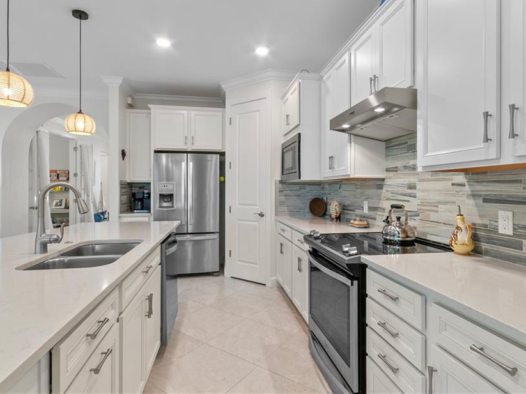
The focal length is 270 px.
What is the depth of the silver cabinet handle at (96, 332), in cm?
94.2
